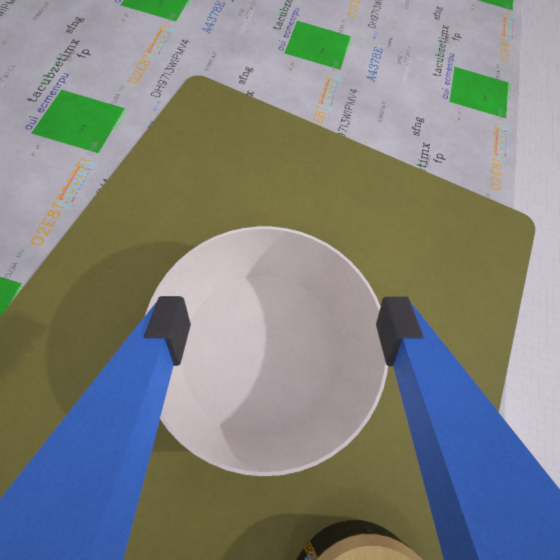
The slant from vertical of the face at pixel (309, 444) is 15 degrees.
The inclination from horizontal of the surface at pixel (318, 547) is 90 degrees.
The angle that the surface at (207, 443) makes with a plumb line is 12 degrees.
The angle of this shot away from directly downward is 21 degrees.
